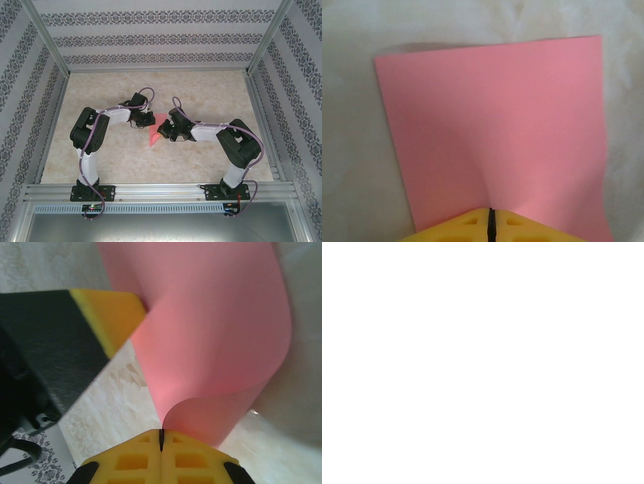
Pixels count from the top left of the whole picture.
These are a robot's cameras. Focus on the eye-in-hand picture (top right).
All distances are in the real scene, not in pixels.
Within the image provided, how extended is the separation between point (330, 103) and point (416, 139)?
24 millimetres

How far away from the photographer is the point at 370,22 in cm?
6.4

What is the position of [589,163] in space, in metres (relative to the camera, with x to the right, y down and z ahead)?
(0.055, 0.022, 0.122)

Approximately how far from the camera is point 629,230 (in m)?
0.16

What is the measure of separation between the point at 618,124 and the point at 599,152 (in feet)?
0.07

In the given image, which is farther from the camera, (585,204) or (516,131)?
(585,204)

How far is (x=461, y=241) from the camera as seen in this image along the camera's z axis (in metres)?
0.07

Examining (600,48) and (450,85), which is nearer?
(450,85)

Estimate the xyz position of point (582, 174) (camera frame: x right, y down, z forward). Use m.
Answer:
(0.051, 0.027, 0.120)

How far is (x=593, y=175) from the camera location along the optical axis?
0.13 m

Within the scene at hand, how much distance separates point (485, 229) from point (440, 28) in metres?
0.06

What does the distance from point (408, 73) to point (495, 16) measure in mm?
35

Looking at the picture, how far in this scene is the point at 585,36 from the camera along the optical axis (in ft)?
0.35

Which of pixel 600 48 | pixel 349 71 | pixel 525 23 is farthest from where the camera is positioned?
pixel 600 48

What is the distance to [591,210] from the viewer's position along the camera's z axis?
0.13m

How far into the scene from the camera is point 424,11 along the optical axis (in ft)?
0.23

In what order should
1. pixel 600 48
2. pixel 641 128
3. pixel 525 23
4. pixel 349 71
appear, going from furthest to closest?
pixel 641 128 → pixel 600 48 → pixel 525 23 → pixel 349 71

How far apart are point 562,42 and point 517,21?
0.02 metres

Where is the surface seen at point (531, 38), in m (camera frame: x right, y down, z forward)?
(0.018, -0.031, 0.092)

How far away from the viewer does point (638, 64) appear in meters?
0.13

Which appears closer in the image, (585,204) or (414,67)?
(414,67)

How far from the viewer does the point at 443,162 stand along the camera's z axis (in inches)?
3.17
